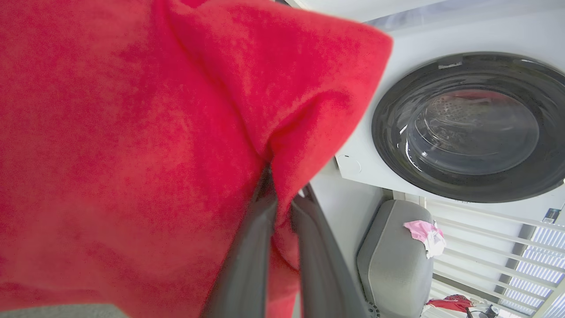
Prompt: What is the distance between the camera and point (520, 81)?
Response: About 15.4 inches from the camera.

